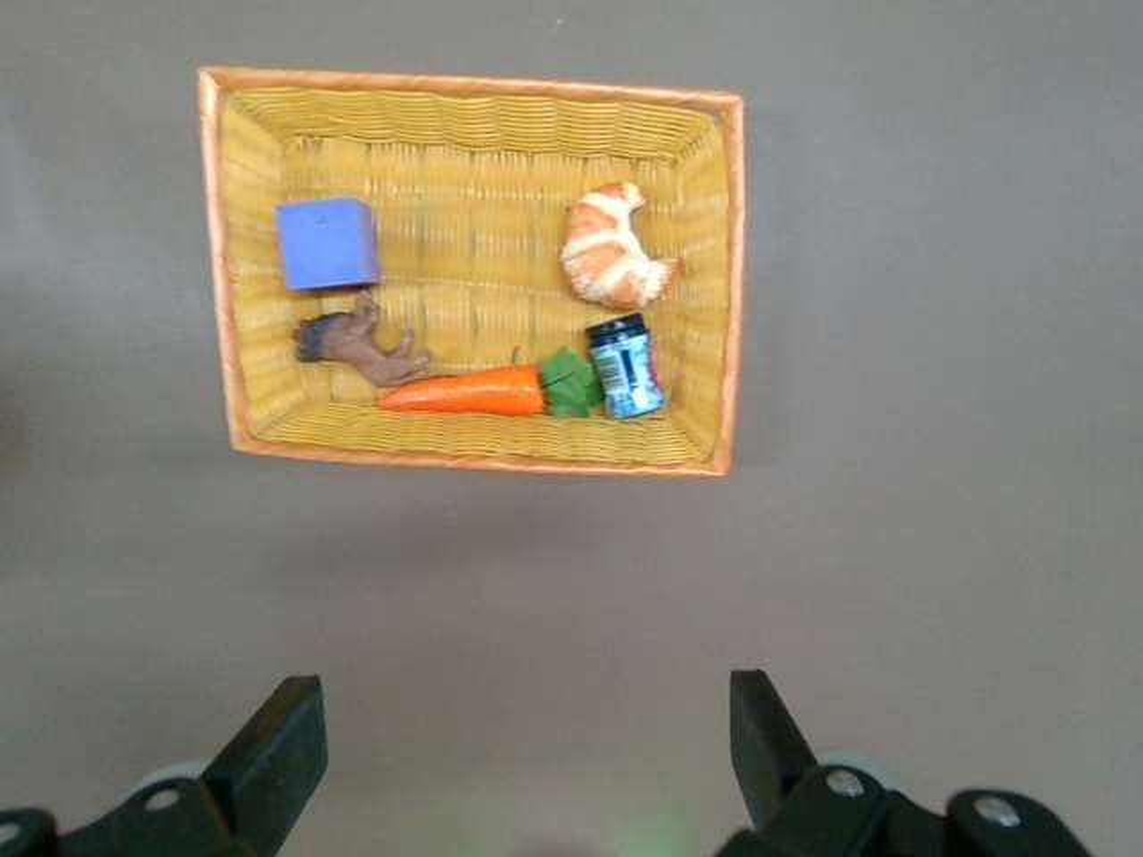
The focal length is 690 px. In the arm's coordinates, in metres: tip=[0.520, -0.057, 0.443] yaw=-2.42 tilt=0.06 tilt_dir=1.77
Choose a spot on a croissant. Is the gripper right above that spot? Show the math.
Croissant: at (609, 268)
Spot straight below the gripper: (573, 418)
Offset right in the picture ≈ 0.030 m
Offset up in the picture ≈ 0.119 m
Picture right, in the arm's axes = (cos(yaw), sin(yaw)) = (cos(-2.42), sin(-2.42)) = (-0.751, -0.661)
Picture up, in the arm's axes = (-sin(yaw), cos(yaw)) = (0.661, -0.751)
Move = offset right × picture right + offset up × picture up = 0.030 × (-0.751, -0.661) + 0.119 × (0.661, -0.751) = (0.056, -0.109) m
Target = tip + move = (0.520, -0.057) + (0.056, -0.109) = (0.576, -0.166) m
Length of the move = √(0.056² + (-0.109)²) = 0.123 m
Lined up (within 0.02 m)? 0.123 ≥ 0.02, so no
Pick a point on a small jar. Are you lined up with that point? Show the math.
Small jar: at (620, 343)
Spot straight below the gripper: (573, 418)
Offset right in the picture ≈ 0.039 m
Offset up in the picture ≈ 0.062 m
Picture right, in the arm's axes = (cos(yaw), sin(yaw)) = (cos(-2.42), sin(-2.42)) = (-0.751, -0.661)
Picture up, in the arm's axes = (-sin(yaw), cos(yaw)) = (0.661, -0.751)
Move = offset right × picture right + offset up × picture up = 0.039 × (-0.751, -0.661) + 0.062 × (0.661, -0.751) = (0.012, -0.072) m
Target = tip + move = (0.520, -0.057) + (0.012, -0.072) = (0.532, -0.129) m
Length of the move = √(0.012² + (-0.072)²) = 0.073 m
Lined up (within 0.02 m)? 0.073 ≥ 0.02, so no
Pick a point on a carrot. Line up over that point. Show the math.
Carrot: at (506, 391)
Spot straight below the gripper: (573, 418)
Offset right in the picture ≈ -0.054 m
Offset up in the picture ≈ 0.023 m
Picture right, in the arm's axes = (cos(yaw), sin(yaw)) = (cos(-2.42), sin(-2.42)) = (-0.751, -0.661)
Picture up, in the arm's axes = (-sin(yaw), cos(yaw)) = (0.661, -0.751)
Move = offset right × picture right + offset up × picture up = -0.054 × (-0.751, -0.661) + 0.023 × (0.661, -0.751) = (0.056, 0.018) m
Target = tip + move = (0.520, -0.057) + (0.056, 0.018) = (0.576, -0.039) m
Length of the move = √(0.056² + 0.018²) = 0.059 m
Lined up already (within 0.02 m)? 0.059 ≥ 0.02, so no
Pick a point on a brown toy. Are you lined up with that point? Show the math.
Brown toy: at (340, 338)
Spot straight below the gripper: (573, 418)
Offset right in the picture ≈ -0.186 m
Offset up in the picture ≈ 0.067 m
Picture right, in the arm's axes = (cos(yaw), sin(yaw)) = (cos(-2.42), sin(-2.42)) = (-0.751, -0.661)
Picture up, in the arm's axes = (-sin(yaw), cos(yaw)) = (0.661, -0.751)
Move = offset right × picture right + offset up × picture up = -0.186 × (-0.751, -0.661) + 0.067 × (0.661, -0.751) = (0.184, 0.073) m
Target = tip + move = (0.520, -0.057) + (0.184, 0.073) = (0.704, 0.016) m
Length of the move = √(0.184² + 0.073²) = 0.198 m
Lined up (within 0.02 m)? 0.198 ≥ 0.02, so no
